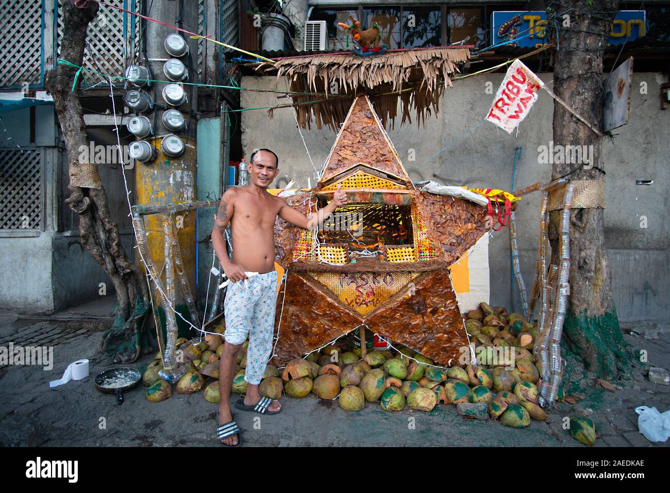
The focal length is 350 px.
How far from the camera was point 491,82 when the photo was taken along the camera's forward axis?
6043mm

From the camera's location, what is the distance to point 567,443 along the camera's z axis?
2.89 meters

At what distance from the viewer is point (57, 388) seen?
3.76 m

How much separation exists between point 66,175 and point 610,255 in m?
9.88

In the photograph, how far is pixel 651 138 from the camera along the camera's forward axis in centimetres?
597

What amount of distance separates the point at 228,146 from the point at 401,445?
17.9 ft

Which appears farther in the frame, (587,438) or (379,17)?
(379,17)

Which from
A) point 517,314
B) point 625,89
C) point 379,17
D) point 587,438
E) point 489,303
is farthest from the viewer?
point 379,17

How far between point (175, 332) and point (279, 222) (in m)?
1.66

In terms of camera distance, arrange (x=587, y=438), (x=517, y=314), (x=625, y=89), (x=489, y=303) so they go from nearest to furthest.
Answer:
(x=587, y=438) → (x=625, y=89) → (x=517, y=314) → (x=489, y=303)

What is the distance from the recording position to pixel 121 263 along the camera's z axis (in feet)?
14.8

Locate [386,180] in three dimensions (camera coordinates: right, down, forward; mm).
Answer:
(588, -753, 4062)

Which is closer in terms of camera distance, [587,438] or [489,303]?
[587,438]

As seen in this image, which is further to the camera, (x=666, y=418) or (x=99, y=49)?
(x=99, y=49)

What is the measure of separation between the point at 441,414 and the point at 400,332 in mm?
885

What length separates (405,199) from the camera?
13.0 feet

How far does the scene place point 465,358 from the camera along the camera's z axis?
12.7ft

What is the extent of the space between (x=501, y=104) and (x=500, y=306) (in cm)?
356

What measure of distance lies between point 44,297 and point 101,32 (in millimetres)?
4868

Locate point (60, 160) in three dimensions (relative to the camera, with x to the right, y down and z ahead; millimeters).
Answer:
(-5104, -1602, 6578)

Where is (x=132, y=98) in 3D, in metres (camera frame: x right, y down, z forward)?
(-2.81, -2.05, 4.91)

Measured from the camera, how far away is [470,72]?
6.21 m

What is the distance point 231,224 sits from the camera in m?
3.13
